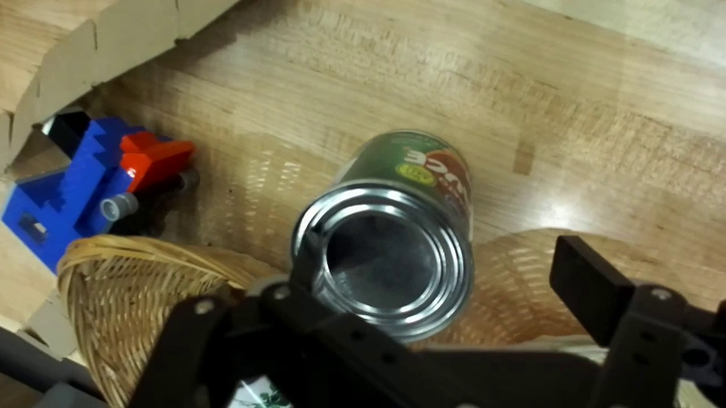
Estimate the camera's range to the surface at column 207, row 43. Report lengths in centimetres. Looks like 21.2 cm.
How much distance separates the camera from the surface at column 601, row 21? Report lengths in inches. Approximately 6.5 in.
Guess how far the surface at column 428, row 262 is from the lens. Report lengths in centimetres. It's about 14.3 cm away.
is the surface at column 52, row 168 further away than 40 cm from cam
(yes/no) no
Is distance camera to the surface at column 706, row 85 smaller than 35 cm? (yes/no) yes
